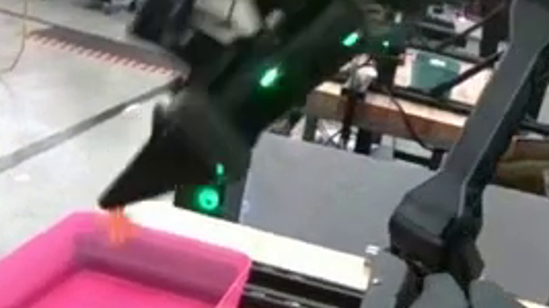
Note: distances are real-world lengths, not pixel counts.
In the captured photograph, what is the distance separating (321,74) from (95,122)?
11.101ft

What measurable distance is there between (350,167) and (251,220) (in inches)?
11.83

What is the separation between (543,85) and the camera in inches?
24.23

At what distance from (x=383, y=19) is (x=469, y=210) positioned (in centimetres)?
24.4

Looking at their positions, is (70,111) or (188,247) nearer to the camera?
(188,247)

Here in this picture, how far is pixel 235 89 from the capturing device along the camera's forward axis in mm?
432

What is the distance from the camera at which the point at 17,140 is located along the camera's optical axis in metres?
3.301

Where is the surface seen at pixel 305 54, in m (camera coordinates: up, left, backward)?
(0.063, -0.021, -0.434)

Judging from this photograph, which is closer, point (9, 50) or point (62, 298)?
point (62, 298)

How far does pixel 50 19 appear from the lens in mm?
5405

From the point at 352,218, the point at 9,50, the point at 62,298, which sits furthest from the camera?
the point at 9,50

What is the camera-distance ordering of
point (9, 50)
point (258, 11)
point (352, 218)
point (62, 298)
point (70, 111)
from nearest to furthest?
1. point (258, 11)
2. point (62, 298)
3. point (352, 218)
4. point (70, 111)
5. point (9, 50)

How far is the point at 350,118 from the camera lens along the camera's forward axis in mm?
1683

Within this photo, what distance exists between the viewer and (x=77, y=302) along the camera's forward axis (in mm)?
674

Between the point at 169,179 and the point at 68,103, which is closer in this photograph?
the point at 169,179

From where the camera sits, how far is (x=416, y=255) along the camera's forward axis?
0.636 meters

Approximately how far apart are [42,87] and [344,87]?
8.927 ft

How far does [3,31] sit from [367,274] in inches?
184.29

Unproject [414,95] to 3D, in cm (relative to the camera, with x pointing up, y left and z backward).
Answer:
(15.9, -38.0, -178.4)

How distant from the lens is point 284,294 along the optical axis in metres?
0.714

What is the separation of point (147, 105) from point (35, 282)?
3.492 metres

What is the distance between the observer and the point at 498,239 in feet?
5.285

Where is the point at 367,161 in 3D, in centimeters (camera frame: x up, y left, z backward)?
(-1.8, -22.8, -162.0)
